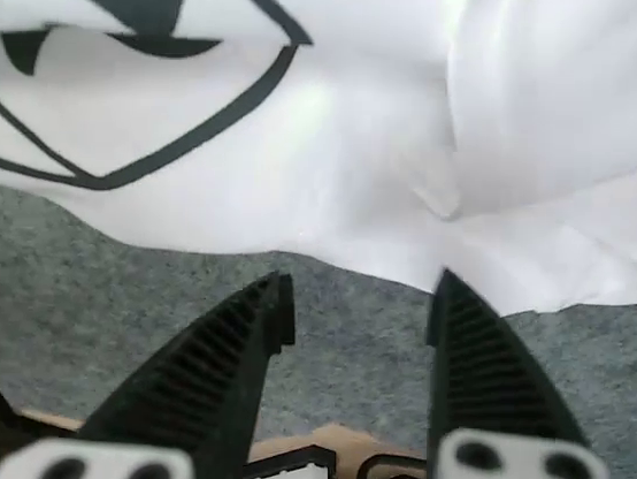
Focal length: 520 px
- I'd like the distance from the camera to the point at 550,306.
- 17.6 cm
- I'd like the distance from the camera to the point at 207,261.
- 17.7 cm
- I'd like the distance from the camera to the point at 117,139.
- 13.2 cm
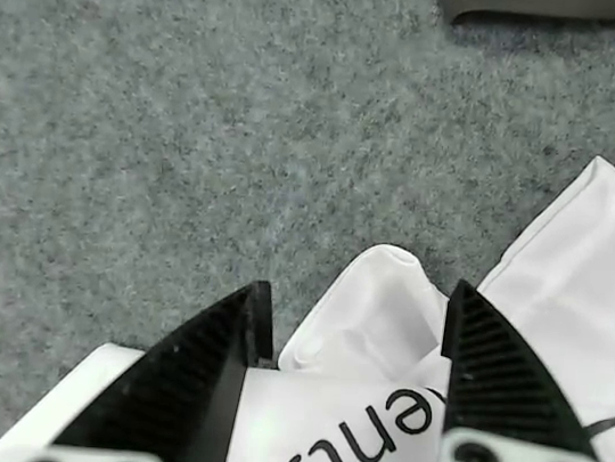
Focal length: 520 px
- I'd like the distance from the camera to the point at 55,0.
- 16.5 cm
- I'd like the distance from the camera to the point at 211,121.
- 17.1 cm
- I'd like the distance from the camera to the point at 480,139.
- 18.0 cm
